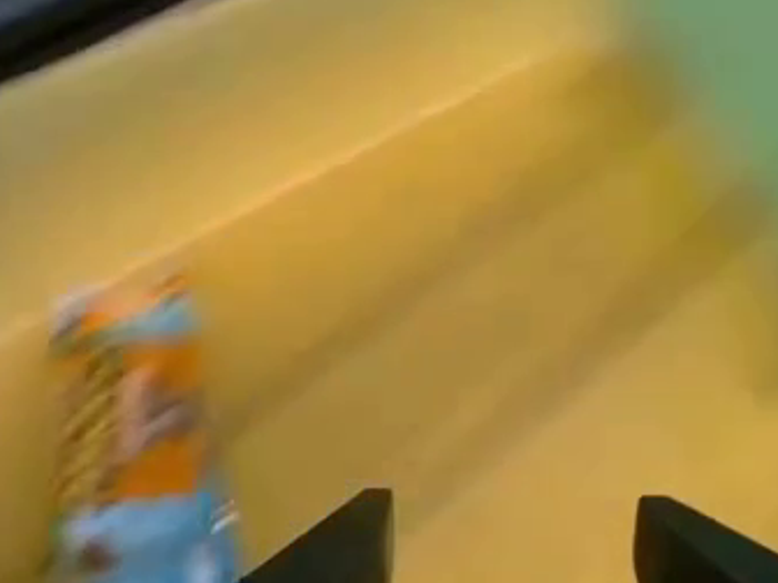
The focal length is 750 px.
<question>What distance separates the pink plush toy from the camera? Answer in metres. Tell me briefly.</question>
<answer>I'd need a view that shows the pink plush toy, and this one doesn't.</answer>
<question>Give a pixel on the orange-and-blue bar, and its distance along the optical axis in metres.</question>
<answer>x=133, y=480, 0.148 metres</answer>
